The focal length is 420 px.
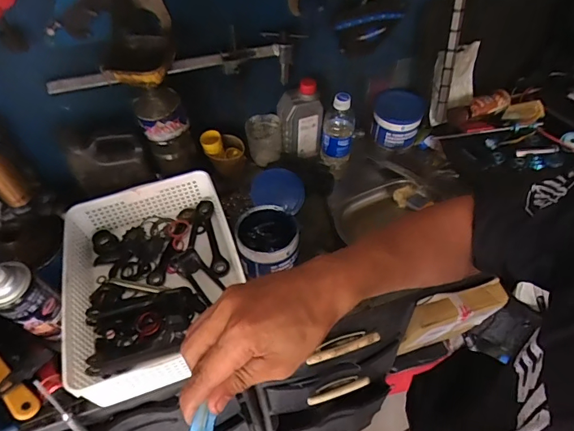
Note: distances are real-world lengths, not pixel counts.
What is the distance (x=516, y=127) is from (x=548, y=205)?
0.604 metres

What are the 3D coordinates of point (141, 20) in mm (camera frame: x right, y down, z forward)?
(-213, -284, 610)

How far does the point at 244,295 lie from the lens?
0.321m

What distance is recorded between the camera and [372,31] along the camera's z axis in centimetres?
73.3

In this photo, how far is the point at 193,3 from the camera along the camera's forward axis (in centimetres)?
62.7

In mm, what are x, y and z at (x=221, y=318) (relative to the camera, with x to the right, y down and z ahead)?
(-49, 77, 319)

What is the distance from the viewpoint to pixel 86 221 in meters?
0.726

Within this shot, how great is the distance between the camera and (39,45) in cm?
59.0

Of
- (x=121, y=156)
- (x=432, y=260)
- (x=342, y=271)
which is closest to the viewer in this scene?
(x=342, y=271)

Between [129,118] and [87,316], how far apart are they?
319 mm

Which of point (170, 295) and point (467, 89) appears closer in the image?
point (170, 295)

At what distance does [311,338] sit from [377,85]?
687 mm

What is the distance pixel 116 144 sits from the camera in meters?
0.686

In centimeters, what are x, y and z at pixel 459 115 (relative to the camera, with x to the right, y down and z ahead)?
(36.0, -20.9, 86.4)

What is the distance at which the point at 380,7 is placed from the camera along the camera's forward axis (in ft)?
2.381

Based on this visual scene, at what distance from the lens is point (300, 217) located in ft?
2.587

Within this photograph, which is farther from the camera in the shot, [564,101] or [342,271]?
[564,101]

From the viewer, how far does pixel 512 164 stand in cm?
79.4

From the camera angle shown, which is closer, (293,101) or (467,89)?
(293,101)

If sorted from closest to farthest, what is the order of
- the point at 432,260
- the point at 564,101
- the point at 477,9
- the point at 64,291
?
the point at 432,260, the point at 64,291, the point at 477,9, the point at 564,101

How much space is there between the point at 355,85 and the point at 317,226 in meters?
0.303

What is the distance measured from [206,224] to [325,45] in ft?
1.266

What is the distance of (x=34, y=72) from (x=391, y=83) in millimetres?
654
